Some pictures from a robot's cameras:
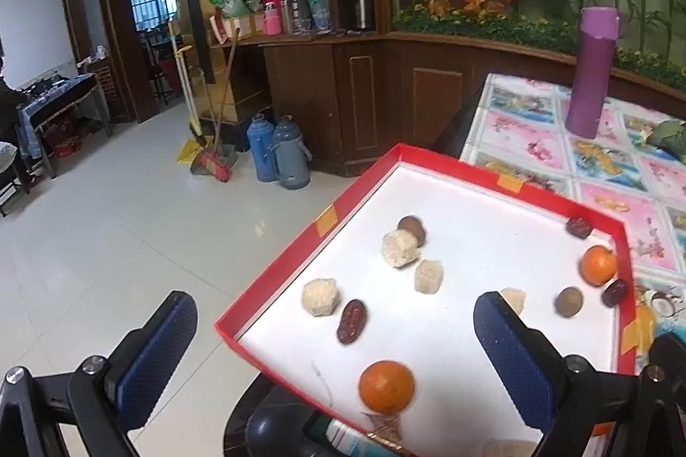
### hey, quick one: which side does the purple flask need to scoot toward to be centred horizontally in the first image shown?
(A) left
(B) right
(A)

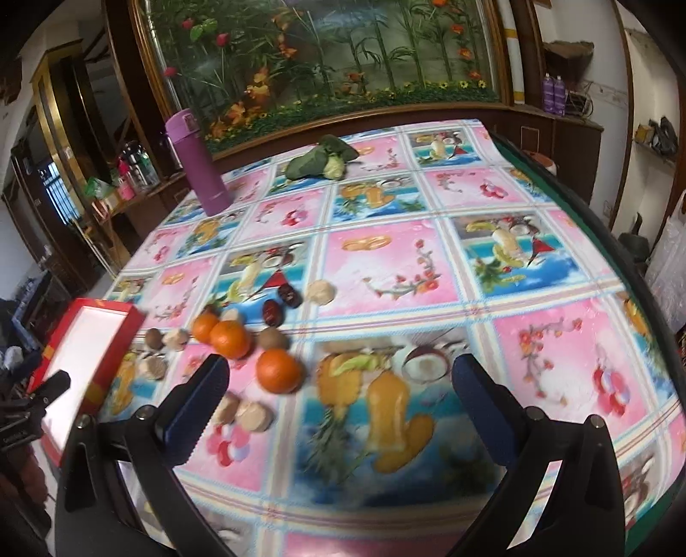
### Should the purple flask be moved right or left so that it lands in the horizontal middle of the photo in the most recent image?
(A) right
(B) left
(A)

